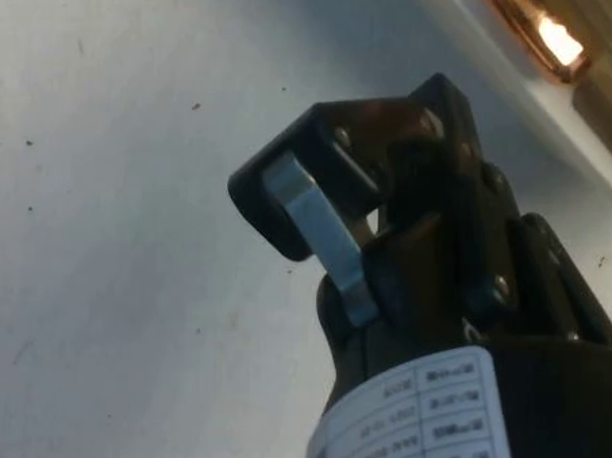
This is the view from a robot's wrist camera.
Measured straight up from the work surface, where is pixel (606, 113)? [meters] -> 0.129 m
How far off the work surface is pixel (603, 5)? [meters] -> 0.140 m
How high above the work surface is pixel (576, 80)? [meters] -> 0.133 m
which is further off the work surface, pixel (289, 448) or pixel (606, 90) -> Pixel (606, 90)
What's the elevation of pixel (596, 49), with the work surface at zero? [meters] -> 0.135 m
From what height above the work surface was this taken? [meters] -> 0.373 m
